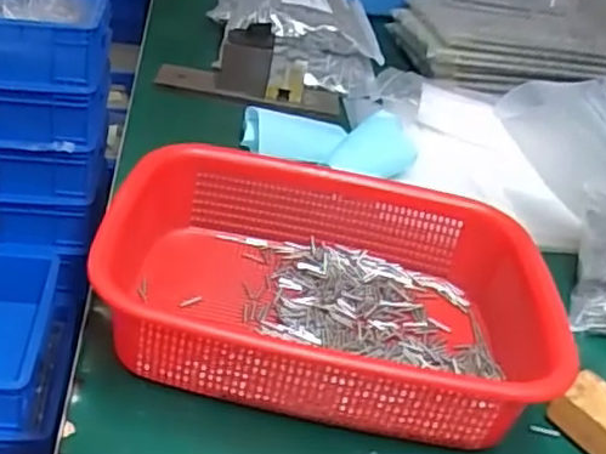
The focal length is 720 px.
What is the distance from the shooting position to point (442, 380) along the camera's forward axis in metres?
0.402

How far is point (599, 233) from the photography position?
623 mm

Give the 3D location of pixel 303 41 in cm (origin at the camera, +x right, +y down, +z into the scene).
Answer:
(0.0, -22.5, 86.7)

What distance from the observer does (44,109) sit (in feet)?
3.501

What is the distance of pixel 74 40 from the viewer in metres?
1.026

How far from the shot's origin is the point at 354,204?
565 millimetres

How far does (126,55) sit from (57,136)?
63.72 inches

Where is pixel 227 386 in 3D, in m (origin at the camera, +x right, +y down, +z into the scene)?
(-0.045, 0.094, 0.434)

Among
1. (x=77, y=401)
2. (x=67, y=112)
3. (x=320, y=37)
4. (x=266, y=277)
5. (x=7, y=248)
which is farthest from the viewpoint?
(x=7, y=248)

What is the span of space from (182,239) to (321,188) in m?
0.116

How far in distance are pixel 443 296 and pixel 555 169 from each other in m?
0.184

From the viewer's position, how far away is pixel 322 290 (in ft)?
1.771

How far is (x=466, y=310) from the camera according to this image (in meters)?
0.565

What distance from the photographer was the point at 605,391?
49.1 centimetres

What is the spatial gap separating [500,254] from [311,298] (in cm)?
13.7

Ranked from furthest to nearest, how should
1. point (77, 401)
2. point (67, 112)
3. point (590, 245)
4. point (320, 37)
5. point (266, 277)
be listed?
1. point (67, 112)
2. point (320, 37)
3. point (590, 245)
4. point (266, 277)
5. point (77, 401)

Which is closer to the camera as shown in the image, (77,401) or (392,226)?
(77,401)

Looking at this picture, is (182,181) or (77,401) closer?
(77,401)

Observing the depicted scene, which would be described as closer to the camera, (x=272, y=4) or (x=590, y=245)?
(x=590, y=245)

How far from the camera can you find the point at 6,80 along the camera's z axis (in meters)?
1.025

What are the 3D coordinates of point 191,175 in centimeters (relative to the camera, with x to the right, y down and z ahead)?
(-8.8, -4.0, 55.8)

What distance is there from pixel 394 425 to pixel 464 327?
13.4cm

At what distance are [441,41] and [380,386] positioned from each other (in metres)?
0.623
